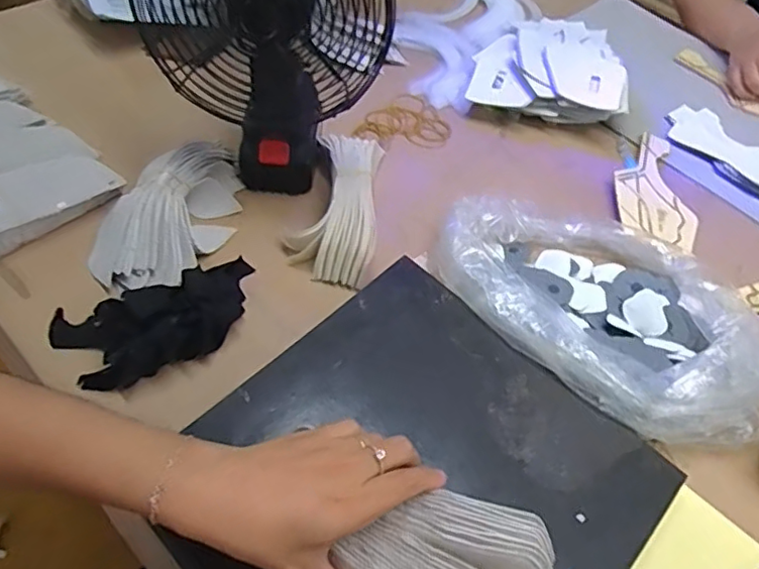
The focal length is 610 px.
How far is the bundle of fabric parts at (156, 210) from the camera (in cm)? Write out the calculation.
Edges: (101, 286), (232, 155)
Physical span ≈ 18.0 cm
Span in the image = √((232 − 101)² + (286 − 155)²) = 185 px
Depth = focal length × physical span ÷ span in the image = 610 × 18.0 ÷ 185 = 59.4 cm
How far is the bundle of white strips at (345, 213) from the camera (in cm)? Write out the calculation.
Edges: (366, 139), (315, 280)
Physical span ≈ 15.2 cm
Span in the image = √((366 − 315)² + (280 − 139)²) = 150 px
Depth = focal length × physical span ÷ span in the image = 610 × 15.2 ÷ 150 = 61.8 cm
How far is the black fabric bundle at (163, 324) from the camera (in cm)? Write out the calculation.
Edges: (48, 334), (254, 272)
Physical span ≈ 18.3 cm
Span in the image = √((254 − 48)² + (334 − 272)²) = 215 px
Depth = focal length × physical span ÷ span in the image = 610 × 18.3 ÷ 215 = 51.9 cm
